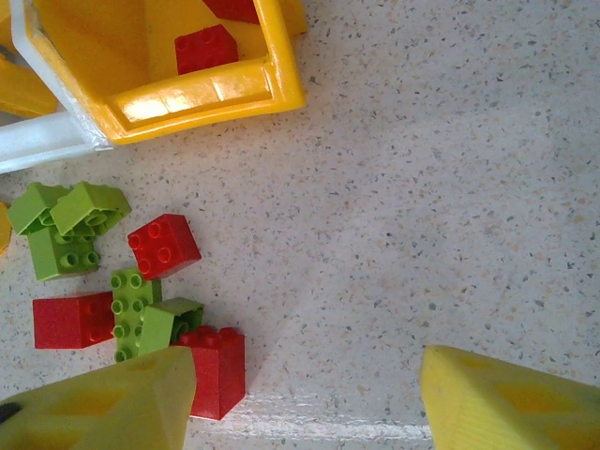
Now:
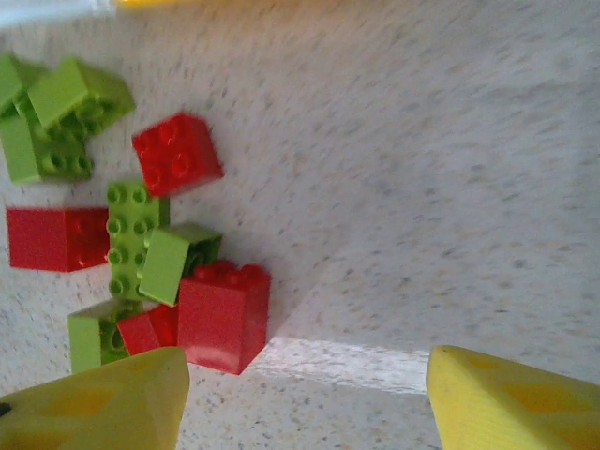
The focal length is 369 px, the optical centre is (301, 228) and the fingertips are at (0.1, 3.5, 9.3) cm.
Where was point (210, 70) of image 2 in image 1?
[185, 179]
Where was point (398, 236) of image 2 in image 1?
[338, 294]
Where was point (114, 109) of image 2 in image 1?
[115, 214]
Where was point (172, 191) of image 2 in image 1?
[160, 275]
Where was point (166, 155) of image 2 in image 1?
[153, 247]
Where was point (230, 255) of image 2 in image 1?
[211, 321]
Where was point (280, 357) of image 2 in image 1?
[257, 403]
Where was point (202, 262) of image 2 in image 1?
[188, 329]
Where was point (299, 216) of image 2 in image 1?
[261, 284]
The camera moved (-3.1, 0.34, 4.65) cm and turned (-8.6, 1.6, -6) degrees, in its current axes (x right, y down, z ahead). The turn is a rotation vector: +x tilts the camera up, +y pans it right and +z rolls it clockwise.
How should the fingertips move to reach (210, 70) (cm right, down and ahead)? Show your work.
Same point in image 1: (185, 179)
Lens distortion: small
Corrected for the turn = (185, 179) rotated by (8.6, -1.6, 6) degrees = (178, 107)
Parallax in y = 107 − 70 = 37 px
Pixels from centre = 107 − 228 = -121 px
Depth = (focal length × move down − pixels from centre × move ahead) ÷ parallax = (369 × 0.34 − (-121) × 4.65) ÷ 37 = (125.46 − (-562.65)) ÷ 37 = 688.11 ÷ 37 = 18.6 cm
Right of the camera = (x − centre x) × depth ÷ focal length = (210 − 301) × 18.6 ÷ 369 = -4.6 cm
Down from the camera = (y − centre y) × depth ÷ focal length = (70 − 228) × 18.6 ÷ 369 = -8.0 cm
From the fingertips = (right, down, depth) − fingertips = (-4.6, -8.0, 18.6) − (0.1, 3.5, 9.3) = (-4.7, -11.5, 9.3) cm
Would closing now pinch that exact spot? no
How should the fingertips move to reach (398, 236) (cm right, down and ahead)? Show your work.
Same point in image 1: (338, 294)
Lens distortion: small
Corrected for the turn = (338, 294) rotated by (8.6, -1.6, 6) degrees = (323, 241)
Parallax in x = 323 − 398 = -75 px
Pixels from centre = 323 − 301 = 22 px
Depth = (focal length × move right − pixels from centre × move ahead) ÷ parallax = (369 × (-3.1) − 22 × 4.65) ÷ (-75) = (-1143.9 − 102.3) ÷ (-75) = -1246.2 ÷ (-75) = 16.6 cm
Right of the camera = (x − centre x) × depth ÷ focal length = (398 − 301) × 16.6 ÷ 369 = 4.4 cm
Down from the camera = (y − centre y) × depth ÷ focal length = (236 − 228) × 16.6 ÷ 369 = 0.4 cm
From the fingertips = (right, down, depth) − fingertips = (4.4, 0.4, 16.6) − (0.1, 3.5, 9.3) = (4.3, -3.1, 7.3) cm
Would closing now pinch that exact spot? no
